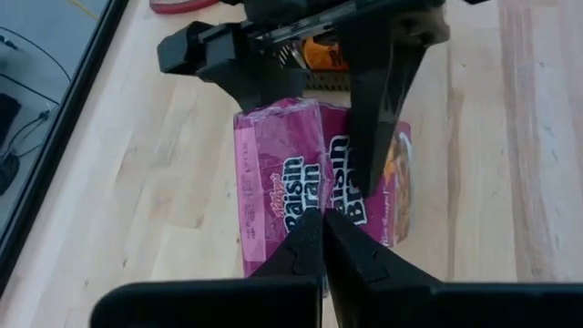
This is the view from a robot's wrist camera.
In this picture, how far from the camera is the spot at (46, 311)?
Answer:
32.7 cm
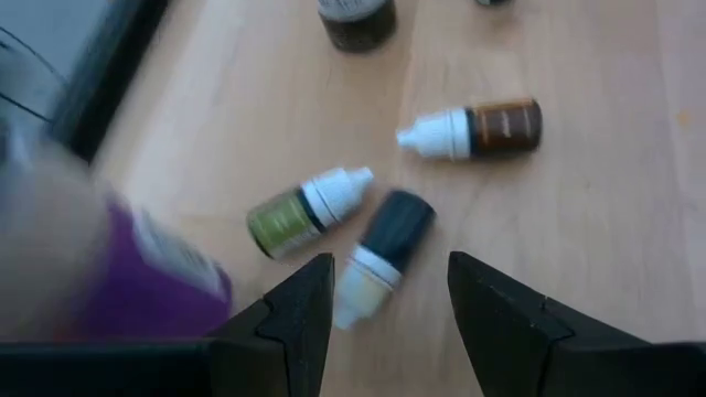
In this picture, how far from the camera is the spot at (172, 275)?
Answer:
8.8 cm
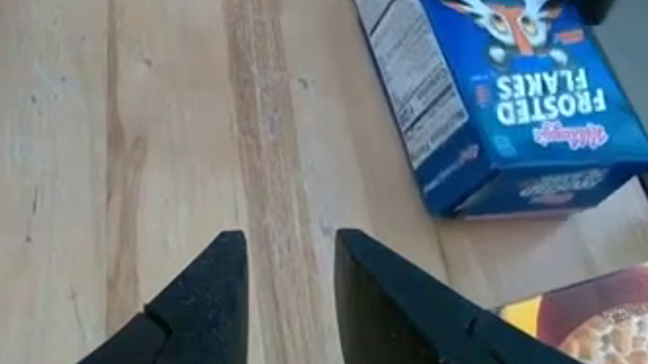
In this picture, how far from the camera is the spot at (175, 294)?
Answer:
7.9 cm
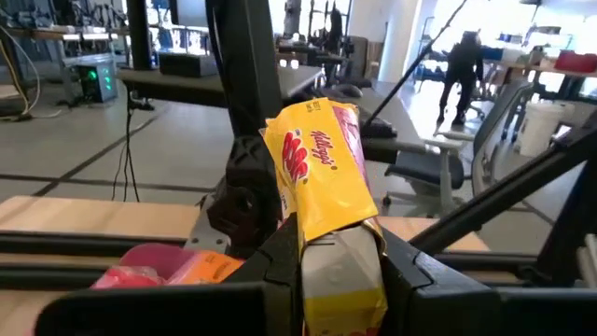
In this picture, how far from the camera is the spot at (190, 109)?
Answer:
387.9 cm
